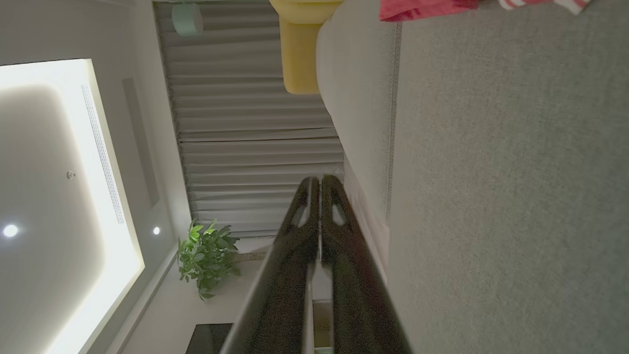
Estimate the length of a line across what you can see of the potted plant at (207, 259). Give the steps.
True size: about 68.1 cm
Edge pixels: (187, 281), (231, 236)
Size in the image = sqrt((231 - 187)^2 + (281 - 236)^2) = 63 px
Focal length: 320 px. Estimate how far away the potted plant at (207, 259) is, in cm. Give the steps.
Depth = focal length * true size / size in the image = 320 * 68.1 / 63 = 345.9 cm
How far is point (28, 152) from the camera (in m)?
2.231
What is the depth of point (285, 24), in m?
2.632
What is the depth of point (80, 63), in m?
2.599
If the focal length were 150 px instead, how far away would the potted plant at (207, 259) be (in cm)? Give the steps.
Depth = focal length * true size / size in the image = 150 * 68.1 / 63 = 162.1 cm
